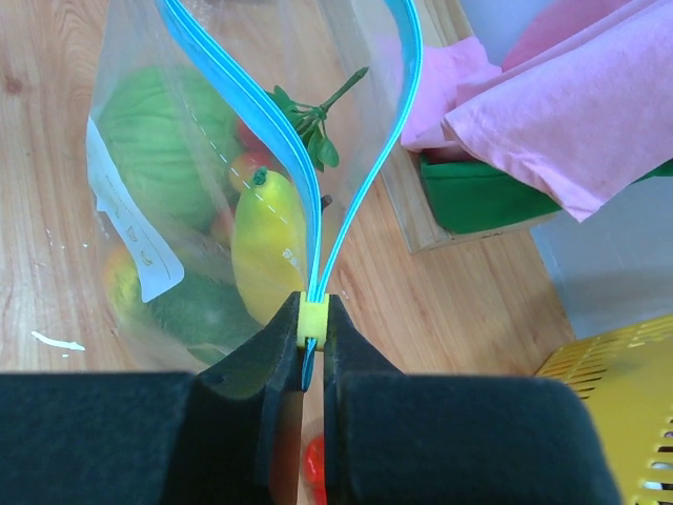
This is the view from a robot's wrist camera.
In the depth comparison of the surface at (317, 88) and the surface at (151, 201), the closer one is the surface at (151, 201).
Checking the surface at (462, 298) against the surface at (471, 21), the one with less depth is the surface at (462, 298).
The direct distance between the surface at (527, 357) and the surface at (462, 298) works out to 12 cm.
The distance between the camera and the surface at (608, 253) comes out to 55 cm.
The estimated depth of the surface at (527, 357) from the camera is 52 cm.
